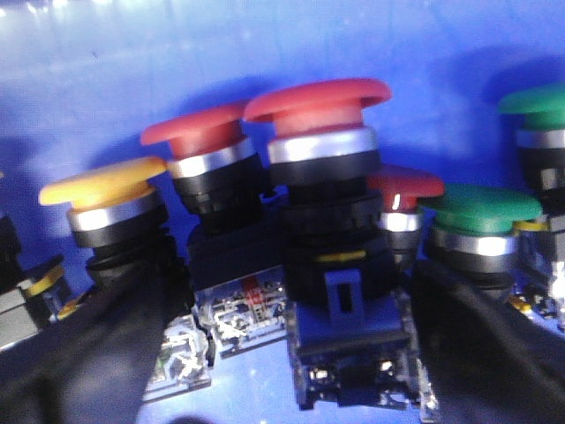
Query: Determine whether the spot at 432,81 is positioned at a distance of less than 360 millimetres from the camera.
Result: yes
Query: Is the spot at 224,151 nearer than 300 millimetres to the camera or not?
Result: yes
Query: How far is the spot at 432,81 to the spot at 346,293 (mm)? A rough figure will do.
Result: 93
Query: whats closer to the camera the spot at 70,398 or the spot at 346,293
Result: spot at 70,398
